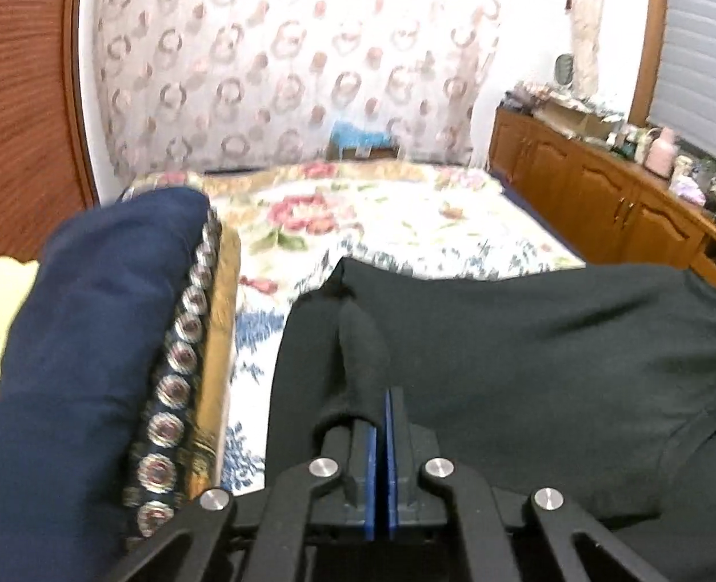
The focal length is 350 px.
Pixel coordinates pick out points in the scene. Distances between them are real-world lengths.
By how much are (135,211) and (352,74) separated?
1.880 meters

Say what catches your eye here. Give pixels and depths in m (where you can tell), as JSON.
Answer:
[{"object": "floral bedspread", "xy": [385, 225], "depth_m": 0.965}, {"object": "curtain", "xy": [282, 59], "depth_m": 1.531}, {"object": "black shirt", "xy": [556, 374]}]

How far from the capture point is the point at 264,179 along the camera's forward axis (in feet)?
3.889

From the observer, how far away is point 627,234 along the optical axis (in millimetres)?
1138

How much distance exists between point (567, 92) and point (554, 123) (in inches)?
8.96

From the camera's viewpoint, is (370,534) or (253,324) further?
(253,324)

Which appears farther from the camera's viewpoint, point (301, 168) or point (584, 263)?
point (301, 168)

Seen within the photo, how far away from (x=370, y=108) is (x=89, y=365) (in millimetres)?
1995

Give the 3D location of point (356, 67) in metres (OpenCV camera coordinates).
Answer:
(-0.028, -1.217, 1.639)

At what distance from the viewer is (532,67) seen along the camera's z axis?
173.8 centimetres

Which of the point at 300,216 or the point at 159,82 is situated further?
the point at 159,82

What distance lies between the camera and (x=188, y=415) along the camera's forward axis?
133mm

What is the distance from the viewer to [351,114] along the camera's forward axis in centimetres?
179.1

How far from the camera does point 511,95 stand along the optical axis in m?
1.757

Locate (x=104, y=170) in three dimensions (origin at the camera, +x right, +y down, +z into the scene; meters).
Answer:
(-1.508, -0.726, 1.595)

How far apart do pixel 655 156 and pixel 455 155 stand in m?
1.211

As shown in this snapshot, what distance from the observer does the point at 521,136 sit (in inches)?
69.01

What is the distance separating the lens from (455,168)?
1.390m
